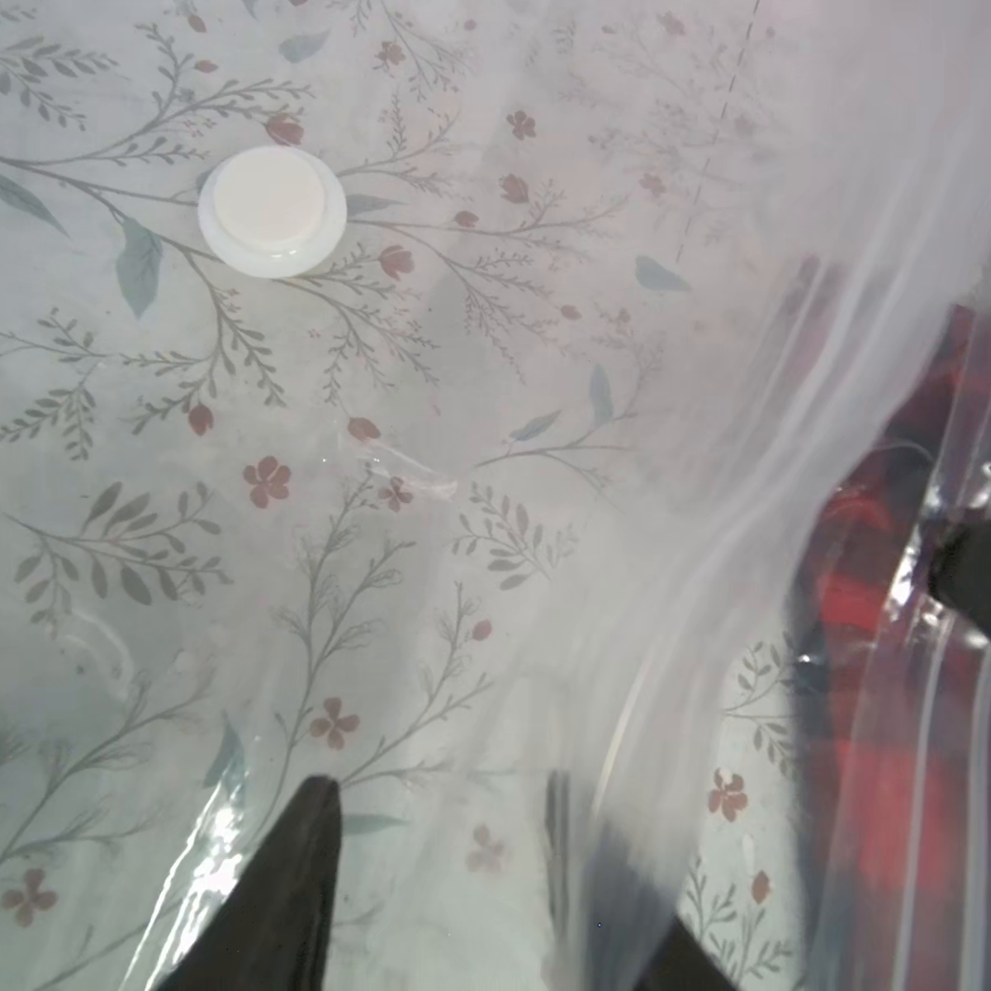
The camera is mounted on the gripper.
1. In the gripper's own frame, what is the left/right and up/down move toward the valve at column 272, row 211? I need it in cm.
Left by 7.3 cm / up by 8.1 cm
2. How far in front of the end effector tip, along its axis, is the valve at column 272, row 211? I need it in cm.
18.1 cm
